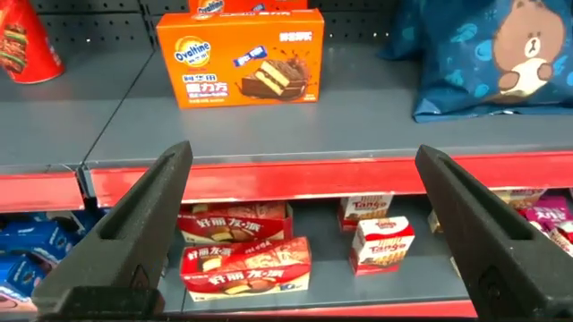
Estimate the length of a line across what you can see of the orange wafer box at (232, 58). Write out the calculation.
True size ≈ 17.8 cm
Edge pixels: (165, 61), (321, 56)
Size in pixels = √((321 - 165)² + (61 - 56)²) = 156 px
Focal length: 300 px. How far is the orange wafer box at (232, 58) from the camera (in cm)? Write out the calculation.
Depth = focal length × true size / size in pixels = 300 × 17.8 / 156 = 34.2 cm
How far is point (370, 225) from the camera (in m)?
0.57
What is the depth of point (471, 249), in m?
0.09
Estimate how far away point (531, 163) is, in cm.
31.0
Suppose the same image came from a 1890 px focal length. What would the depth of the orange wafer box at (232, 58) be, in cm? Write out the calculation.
Depth = focal length × true size / size in pixels = 1890 × 17.8 / 156 = 215.7 cm
